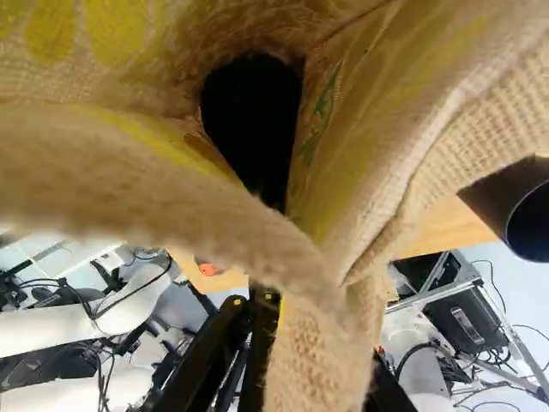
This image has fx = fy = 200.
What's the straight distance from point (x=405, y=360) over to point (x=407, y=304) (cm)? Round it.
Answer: Approx. 16 centimeters
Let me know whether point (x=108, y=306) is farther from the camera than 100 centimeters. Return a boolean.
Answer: False
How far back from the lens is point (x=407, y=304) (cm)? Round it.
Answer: Approx. 61 centimeters
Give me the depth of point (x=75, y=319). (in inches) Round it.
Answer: Approx. 19 inches
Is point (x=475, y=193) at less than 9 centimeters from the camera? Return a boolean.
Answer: False
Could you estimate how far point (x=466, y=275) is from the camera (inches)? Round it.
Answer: Approx. 22 inches
